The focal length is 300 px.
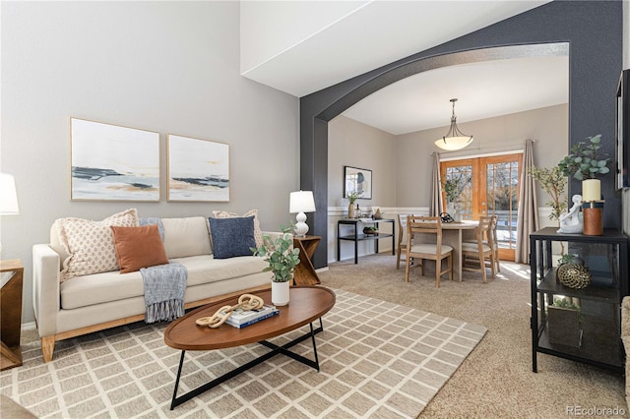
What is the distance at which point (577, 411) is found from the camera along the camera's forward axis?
141 centimetres

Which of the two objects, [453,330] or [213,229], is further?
[213,229]

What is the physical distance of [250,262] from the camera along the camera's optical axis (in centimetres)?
296

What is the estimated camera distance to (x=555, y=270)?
2133mm

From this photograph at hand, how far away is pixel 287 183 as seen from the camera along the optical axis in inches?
173

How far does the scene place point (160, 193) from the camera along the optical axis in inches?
126

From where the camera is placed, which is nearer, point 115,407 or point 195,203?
point 115,407

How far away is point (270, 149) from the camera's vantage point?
419cm

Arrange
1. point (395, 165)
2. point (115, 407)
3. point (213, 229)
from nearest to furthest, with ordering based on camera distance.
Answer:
point (115, 407) < point (213, 229) < point (395, 165)

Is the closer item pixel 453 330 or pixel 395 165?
pixel 453 330

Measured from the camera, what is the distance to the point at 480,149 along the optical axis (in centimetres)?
563

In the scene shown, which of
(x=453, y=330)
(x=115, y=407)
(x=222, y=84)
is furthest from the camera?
(x=222, y=84)

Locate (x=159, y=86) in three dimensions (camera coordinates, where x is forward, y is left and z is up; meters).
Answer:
(3.16, 1.64, 1.31)

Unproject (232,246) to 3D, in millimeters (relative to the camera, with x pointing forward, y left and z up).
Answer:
(3045, 838, -377)

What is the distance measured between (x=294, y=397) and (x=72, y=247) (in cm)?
205

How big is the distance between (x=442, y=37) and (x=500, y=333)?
269 cm

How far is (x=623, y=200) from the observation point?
6.26ft

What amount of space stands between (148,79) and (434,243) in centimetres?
402

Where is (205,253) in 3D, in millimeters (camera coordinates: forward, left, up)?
(3234, 1189, -475)

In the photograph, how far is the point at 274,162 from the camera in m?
4.24

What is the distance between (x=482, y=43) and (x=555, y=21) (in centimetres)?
52

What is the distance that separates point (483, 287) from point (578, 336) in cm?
185

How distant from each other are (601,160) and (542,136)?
373cm
